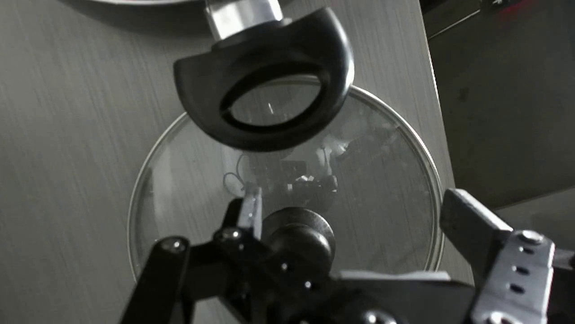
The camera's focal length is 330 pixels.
Operator: What's the camera depth reading for the surface at (59, 308)?
Robot: 26.8 centimeters
Operator: Find the lid. Give the pixel, then the depth in centimeters.
Robot: (382, 180), 26.9 centimeters
